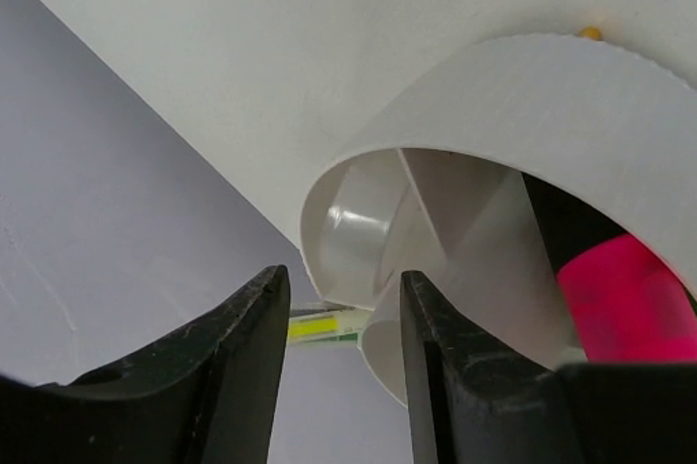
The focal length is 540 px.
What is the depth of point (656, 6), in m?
0.17
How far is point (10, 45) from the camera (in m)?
0.41
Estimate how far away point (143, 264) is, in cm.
40.5
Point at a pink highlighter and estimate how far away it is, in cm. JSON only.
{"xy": [629, 305], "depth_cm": 12.3}
